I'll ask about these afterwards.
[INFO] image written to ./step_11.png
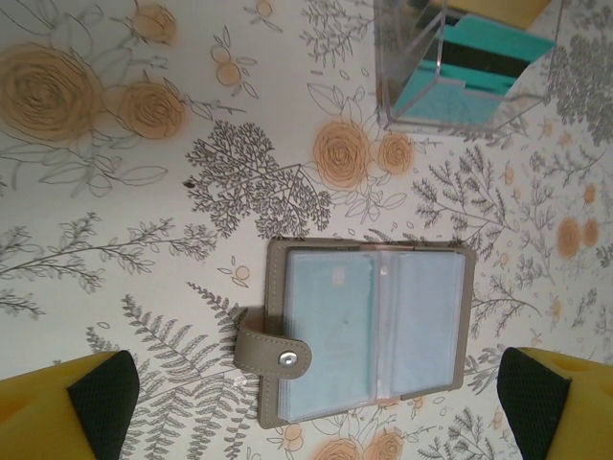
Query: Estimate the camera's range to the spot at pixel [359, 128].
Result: 22.9 cm.
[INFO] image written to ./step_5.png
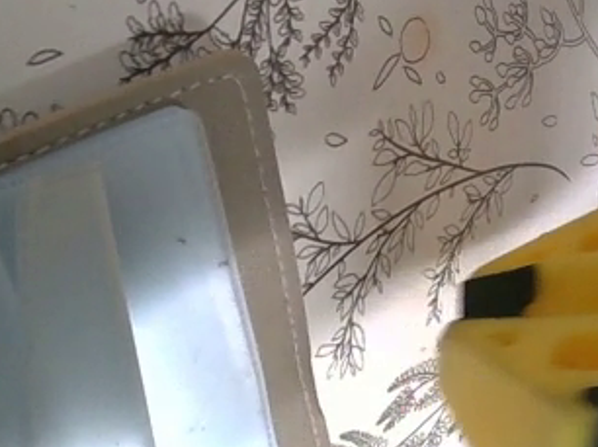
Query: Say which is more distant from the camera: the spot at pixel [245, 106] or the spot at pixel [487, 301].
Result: The spot at pixel [487, 301].
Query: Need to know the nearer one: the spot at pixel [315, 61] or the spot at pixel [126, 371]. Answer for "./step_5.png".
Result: The spot at pixel [126, 371].
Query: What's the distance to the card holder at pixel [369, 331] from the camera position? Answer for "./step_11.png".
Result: 22.8 cm.
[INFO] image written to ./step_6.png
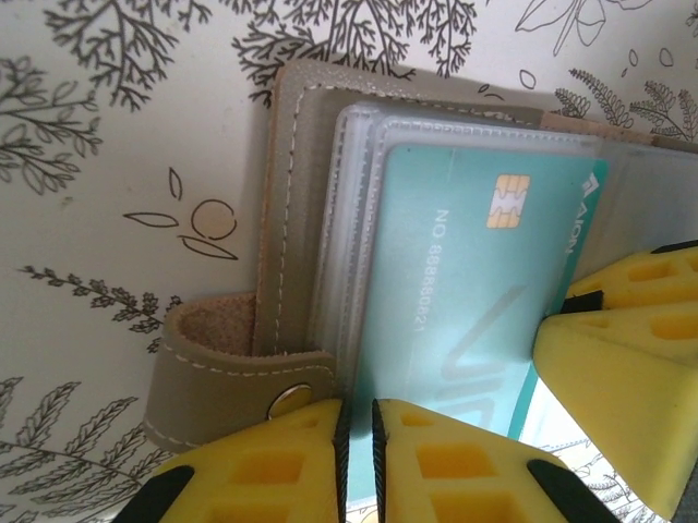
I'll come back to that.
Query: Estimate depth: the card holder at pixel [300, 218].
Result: 7.5 cm.
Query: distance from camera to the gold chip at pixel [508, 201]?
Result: 8.6 cm.
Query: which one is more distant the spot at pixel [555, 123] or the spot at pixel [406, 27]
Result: The spot at pixel [555, 123].
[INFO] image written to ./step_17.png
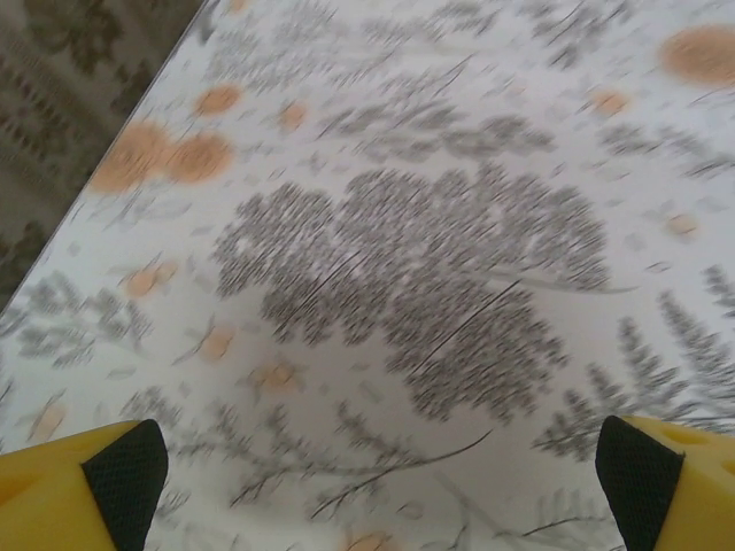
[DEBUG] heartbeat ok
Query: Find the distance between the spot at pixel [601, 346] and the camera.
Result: 15.1 cm.
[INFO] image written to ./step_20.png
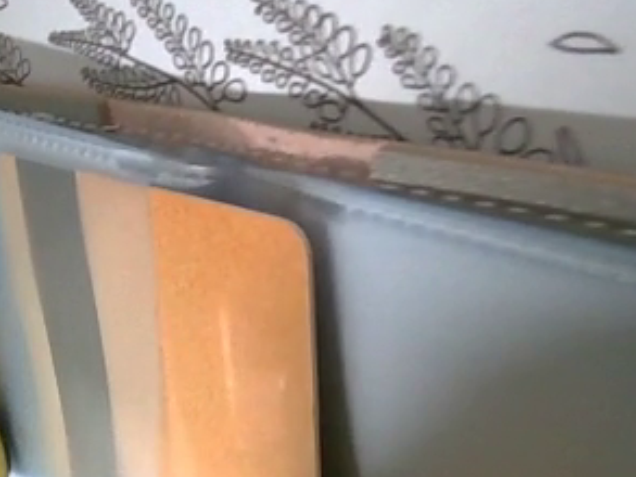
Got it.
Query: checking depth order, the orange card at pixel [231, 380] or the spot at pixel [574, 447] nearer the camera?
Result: The spot at pixel [574, 447].
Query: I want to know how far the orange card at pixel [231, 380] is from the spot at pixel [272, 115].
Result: 2.8 cm.
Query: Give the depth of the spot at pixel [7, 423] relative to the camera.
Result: 13.3 cm.
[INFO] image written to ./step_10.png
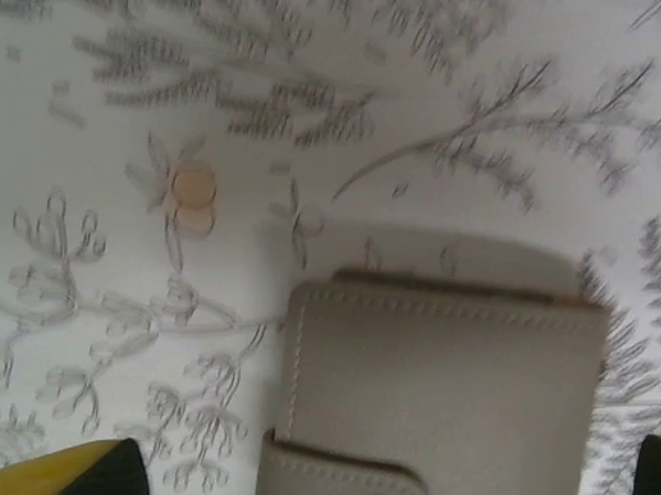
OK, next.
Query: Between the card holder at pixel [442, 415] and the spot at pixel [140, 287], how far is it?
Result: 7.9 cm.
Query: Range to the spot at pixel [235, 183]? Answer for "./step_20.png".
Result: 8.5 cm.
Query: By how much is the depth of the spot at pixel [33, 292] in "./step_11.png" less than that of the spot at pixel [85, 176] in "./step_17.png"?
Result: 13.7 cm.
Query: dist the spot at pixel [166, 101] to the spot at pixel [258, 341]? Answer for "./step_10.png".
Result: 6.3 cm.
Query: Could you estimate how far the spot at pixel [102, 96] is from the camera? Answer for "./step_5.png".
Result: 10.9 cm.
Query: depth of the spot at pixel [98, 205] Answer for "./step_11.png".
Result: 16.4 cm.
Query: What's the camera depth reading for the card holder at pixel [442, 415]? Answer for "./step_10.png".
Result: 13.1 cm.
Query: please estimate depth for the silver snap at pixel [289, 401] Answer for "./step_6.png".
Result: 7.9 cm.
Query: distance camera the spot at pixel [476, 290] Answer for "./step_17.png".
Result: 16.6 cm.
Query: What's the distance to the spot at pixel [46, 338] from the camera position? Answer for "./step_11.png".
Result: 15.7 cm.
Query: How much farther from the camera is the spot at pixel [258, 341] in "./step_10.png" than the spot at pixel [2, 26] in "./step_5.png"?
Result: 5.6 cm.
